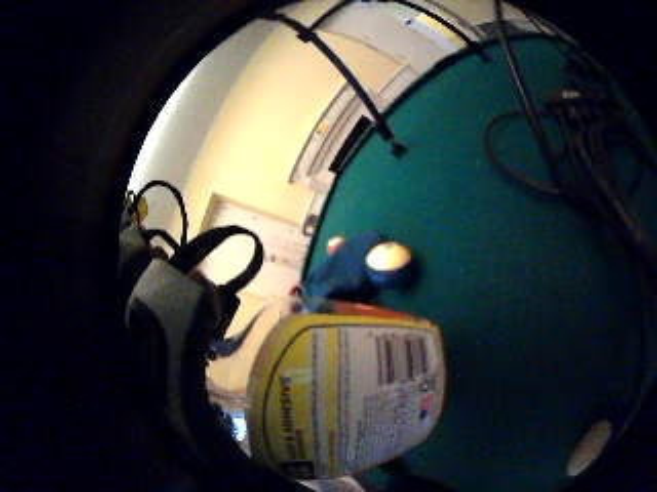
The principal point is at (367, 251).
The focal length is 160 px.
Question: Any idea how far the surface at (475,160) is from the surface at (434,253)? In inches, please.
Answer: 5.2 inches.

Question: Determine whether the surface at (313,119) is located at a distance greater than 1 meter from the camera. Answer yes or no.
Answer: Yes.

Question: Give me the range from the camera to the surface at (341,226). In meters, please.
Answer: 0.603 meters.

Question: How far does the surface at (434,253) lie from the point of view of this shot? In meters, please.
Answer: 0.176 meters.

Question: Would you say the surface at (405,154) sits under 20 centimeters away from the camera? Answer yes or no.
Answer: No.

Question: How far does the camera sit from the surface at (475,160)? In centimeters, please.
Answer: 15.2 centimeters.

